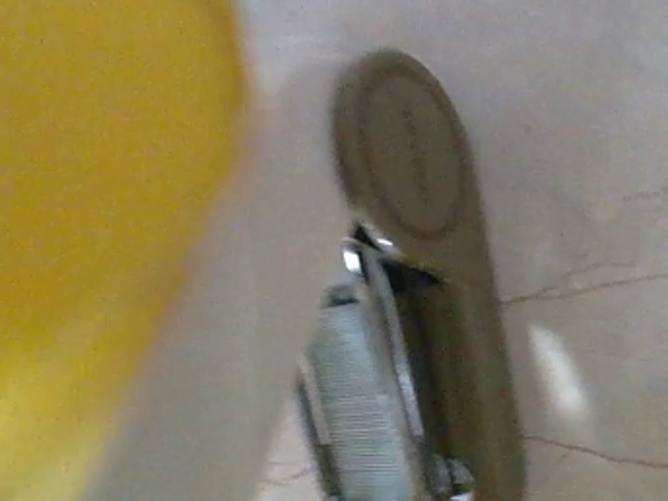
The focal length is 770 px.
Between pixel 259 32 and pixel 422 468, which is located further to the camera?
pixel 259 32

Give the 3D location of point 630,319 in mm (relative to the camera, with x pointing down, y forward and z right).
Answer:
(8, 88, 35)

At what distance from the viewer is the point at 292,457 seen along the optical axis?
125 mm

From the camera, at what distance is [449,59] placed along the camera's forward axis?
102 millimetres

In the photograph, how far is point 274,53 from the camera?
12.2 centimetres

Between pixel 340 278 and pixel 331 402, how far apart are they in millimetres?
17

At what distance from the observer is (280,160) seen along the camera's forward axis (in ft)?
0.250

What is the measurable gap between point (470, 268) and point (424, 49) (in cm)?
3.2

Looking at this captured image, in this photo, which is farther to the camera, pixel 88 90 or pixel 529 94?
pixel 529 94

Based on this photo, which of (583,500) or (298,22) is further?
(298,22)

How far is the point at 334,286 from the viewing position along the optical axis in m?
0.090

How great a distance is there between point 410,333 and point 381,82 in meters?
0.029

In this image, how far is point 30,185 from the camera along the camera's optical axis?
46mm

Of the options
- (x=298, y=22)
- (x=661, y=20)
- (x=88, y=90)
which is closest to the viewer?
(x=88, y=90)

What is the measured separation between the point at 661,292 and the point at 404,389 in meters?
0.032

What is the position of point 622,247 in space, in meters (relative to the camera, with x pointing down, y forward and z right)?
(0.000, 0.088, 0.034)

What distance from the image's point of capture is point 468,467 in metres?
0.090

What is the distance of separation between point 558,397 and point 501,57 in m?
0.044

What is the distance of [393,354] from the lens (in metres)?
0.088

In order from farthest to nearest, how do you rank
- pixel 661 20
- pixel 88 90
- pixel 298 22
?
pixel 298 22 > pixel 661 20 > pixel 88 90

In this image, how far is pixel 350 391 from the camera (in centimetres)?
9.3

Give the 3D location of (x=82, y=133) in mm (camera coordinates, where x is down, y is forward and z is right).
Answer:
(-7, 48, -15)
